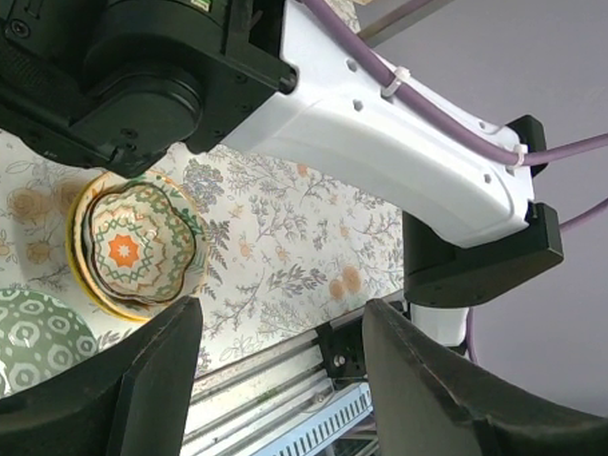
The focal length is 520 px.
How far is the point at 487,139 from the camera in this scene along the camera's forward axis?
285 mm

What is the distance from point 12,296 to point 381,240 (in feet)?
1.821

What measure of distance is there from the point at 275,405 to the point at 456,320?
20.8 cm

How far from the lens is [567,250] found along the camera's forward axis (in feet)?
2.708

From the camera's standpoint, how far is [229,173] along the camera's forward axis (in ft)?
1.917

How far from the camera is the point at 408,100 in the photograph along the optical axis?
0.807ft

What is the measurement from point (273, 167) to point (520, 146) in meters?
0.385

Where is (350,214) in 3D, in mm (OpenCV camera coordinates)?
(66, -19, 745)

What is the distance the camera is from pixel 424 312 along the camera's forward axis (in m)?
0.506

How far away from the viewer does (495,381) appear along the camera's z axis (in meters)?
0.088

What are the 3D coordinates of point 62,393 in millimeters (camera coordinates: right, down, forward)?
(-37, 26, 78)

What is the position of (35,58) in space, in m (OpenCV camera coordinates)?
(-0.101, -0.064, 0.193)

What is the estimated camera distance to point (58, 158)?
9.93 inches

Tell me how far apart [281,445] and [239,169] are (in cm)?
30.7

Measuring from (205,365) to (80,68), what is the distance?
1.141 ft

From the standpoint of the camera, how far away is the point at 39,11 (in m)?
0.194

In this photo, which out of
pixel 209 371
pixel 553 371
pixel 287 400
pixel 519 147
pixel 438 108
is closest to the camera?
pixel 438 108

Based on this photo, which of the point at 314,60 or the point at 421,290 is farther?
the point at 421,290

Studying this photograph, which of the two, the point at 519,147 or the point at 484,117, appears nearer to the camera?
the point at 519,147

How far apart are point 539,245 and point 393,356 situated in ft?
0.706

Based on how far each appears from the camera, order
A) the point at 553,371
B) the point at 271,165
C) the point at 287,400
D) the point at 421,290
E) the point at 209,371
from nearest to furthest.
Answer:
1. the point at 421,290
2. the point at 209,371
3. the point at 287,400
4. the point at 271,165
5. the point at 553,371

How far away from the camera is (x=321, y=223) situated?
0.690 meters

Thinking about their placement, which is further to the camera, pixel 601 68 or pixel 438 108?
pixel 601 68
